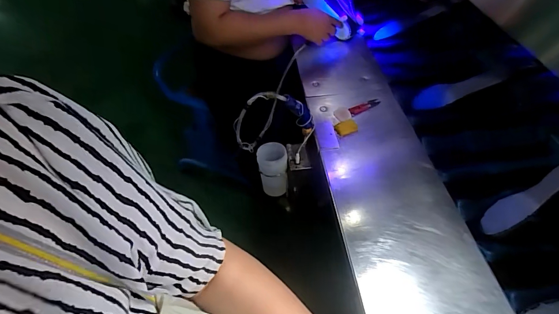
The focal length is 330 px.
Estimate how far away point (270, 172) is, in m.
0.80
